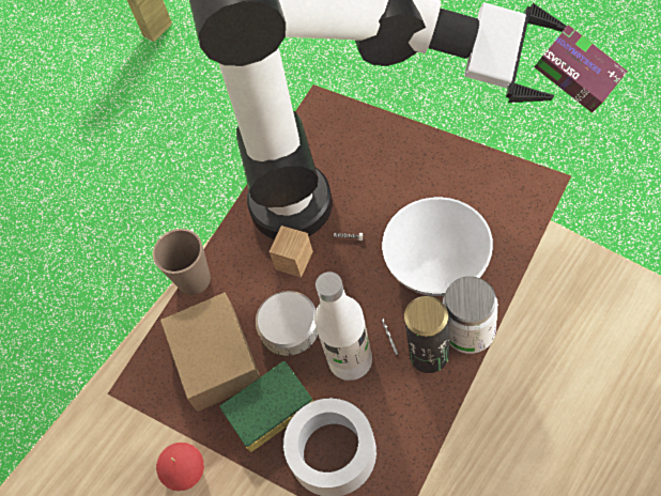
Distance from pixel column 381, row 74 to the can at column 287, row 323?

~147.6 cm

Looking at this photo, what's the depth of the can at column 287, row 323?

~120.7 cm

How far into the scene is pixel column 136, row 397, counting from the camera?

~122.1 cm

